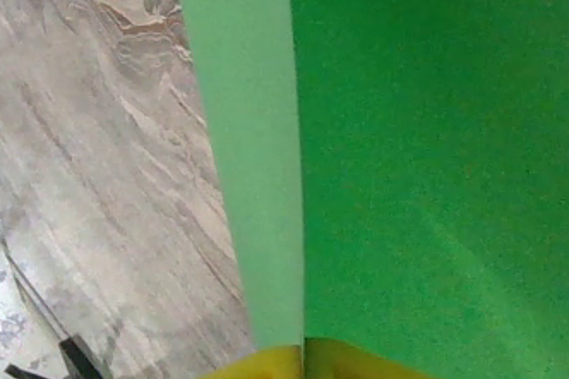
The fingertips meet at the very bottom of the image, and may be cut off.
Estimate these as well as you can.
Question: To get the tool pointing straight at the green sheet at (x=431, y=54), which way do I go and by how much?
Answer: right: 1.7 centimeters and up: 4.2 centimeters

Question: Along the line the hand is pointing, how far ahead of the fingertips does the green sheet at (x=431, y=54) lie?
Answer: 1.5 centimeters

